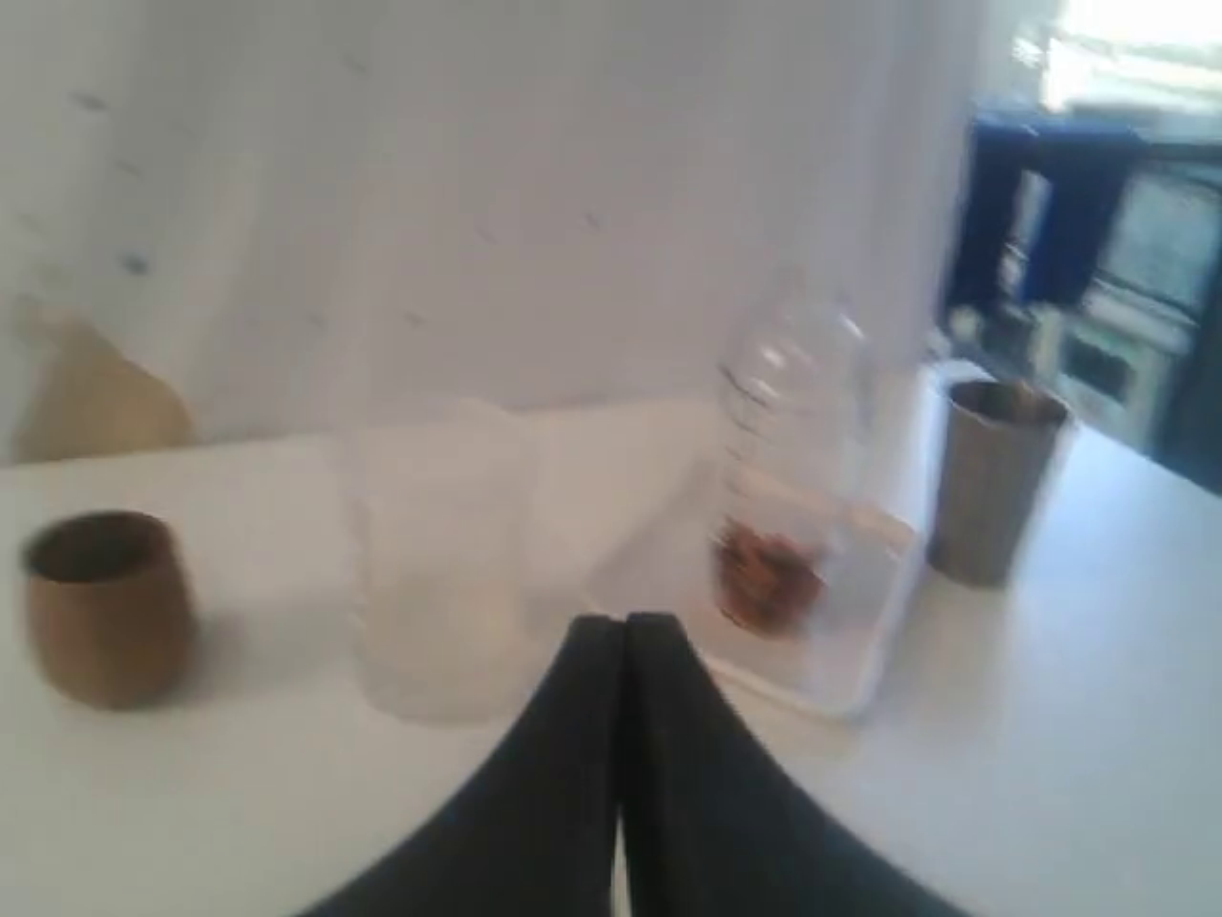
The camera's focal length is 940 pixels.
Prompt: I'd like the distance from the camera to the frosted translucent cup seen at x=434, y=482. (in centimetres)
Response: 43.2 centimetres

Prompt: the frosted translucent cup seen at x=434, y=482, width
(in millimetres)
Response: 80 millimetres

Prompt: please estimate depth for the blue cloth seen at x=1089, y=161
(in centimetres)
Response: 162.5 centimetres

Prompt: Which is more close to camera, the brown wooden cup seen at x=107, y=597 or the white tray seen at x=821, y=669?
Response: The brown wooden cup

